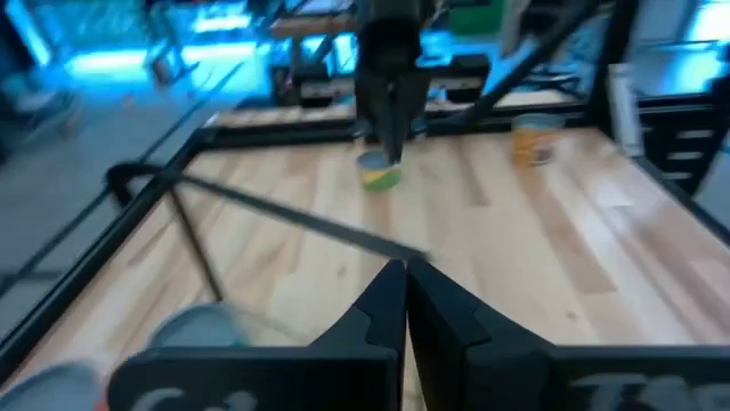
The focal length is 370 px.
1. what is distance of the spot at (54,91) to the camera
Its depth is about 3.45 m.
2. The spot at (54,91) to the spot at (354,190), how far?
roughly 4.27 m
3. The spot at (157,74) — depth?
It's roughly 3.66 m from the lens.
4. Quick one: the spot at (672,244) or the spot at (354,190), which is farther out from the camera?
I'd go with the spot at (354,190).
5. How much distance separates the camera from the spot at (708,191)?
Estimated at 0.70 m.
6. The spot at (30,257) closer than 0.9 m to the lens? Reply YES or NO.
NO.
